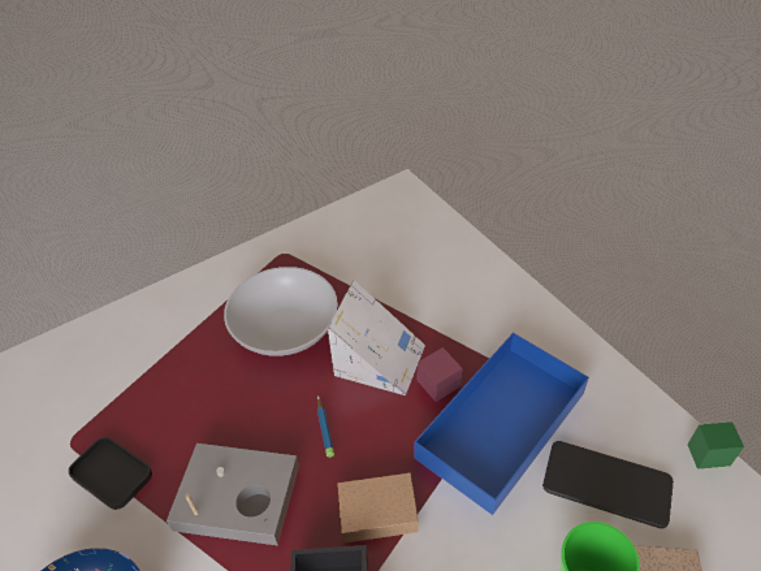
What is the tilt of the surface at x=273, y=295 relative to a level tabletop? 36°
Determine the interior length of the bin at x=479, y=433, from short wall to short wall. 0.216 m
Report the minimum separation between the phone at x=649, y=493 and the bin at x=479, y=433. 0.007 m
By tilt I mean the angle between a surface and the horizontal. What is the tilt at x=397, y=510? 0°
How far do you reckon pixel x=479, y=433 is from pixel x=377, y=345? 0.177 m
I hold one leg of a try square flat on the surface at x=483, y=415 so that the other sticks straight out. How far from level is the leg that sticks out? 90°
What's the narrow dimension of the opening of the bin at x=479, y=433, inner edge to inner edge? 0.117 m
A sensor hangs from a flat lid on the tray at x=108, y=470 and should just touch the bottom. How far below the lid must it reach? 0.008 m
